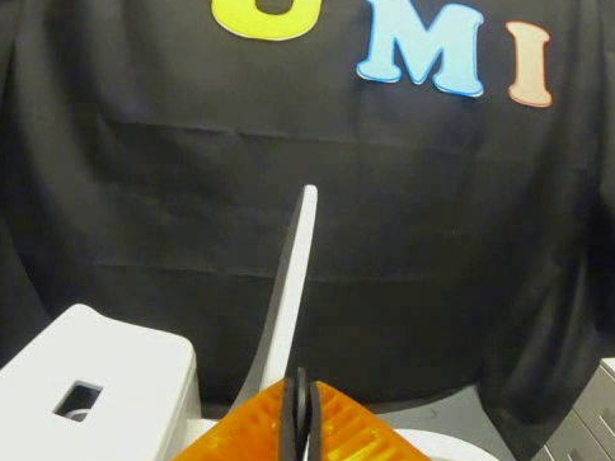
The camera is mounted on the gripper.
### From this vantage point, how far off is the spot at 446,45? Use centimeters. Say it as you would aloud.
One hundred five centimetres

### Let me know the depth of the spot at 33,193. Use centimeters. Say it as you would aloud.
Ninety-three centimetres

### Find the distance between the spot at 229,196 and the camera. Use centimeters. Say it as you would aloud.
One hundred six centimetres

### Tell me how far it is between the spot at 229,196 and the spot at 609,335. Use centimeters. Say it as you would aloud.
One hundred twenty-six centimetres

